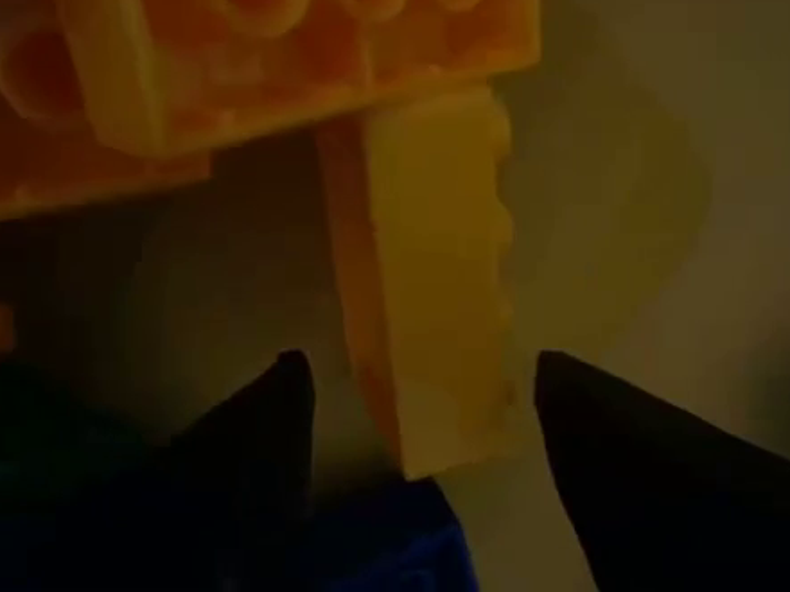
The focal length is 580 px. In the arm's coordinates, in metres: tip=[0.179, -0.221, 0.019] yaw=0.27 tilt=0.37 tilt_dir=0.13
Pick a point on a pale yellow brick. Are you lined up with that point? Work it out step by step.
Pale yellow brick: at (426, 278)
Where the gripper would land: (429, 375)
Error right in the image ≈ -0.006 m
Error up in the image ≈ 0.024 m
Image right, in the arm's axes = (cos(yaw), sin(yaw)) = (cos(0.27), sin(0.27)) = (0.964, 0.267)
Image up, in the arm's axes = (-sin(yaw), cos(yaw)) = (-0.267, 0.964)
Move = error right × image right + error up × image up = -0.006 × (0.964, 0.267) + 0.024 × (-0.267, 0.964) = (-0.012, 0.022) m
New position = tip + move = (0.179, -0.221) + (-0.012, 0.022) = (0.167, -0.199) m
Length of the move = √((-0.012)² + 0.022²) = 0.025 m
Lined up (within 0.02 m)? 0.025 ≥ 0.02, so no
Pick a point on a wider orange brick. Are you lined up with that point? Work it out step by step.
Wider orange brick: at (291, 36)
Where the gripper would land: (429, 375)
Error right in the image ≈ -0.026 m
Error up in the image ≈ 0.060 m
Image right, in the arm's axes = (cos(yaw), sin(yaw)) = (cos(0.27), sin(0.27)) = (0.964, 0.267)
Image up, in the arm's axes = (-sin(yaw), cos(yaw)) = (-0.267, 0.964)
Move = error right × image right + error up × image up = -0.026 × (0.964, 0.267) + 0.060 × (-0.267, 0.964) = (-0.041, 0.051) m
New position = tip + move = (0.179, -0.221) + (-0.041, 0.051) = (0.138, -0.170) m
Length of the move = √((-0.041)² + 0.051²) = 0.065 m
Lined up (within 0.02 m)? 0.065 ≥ 0.02, so no
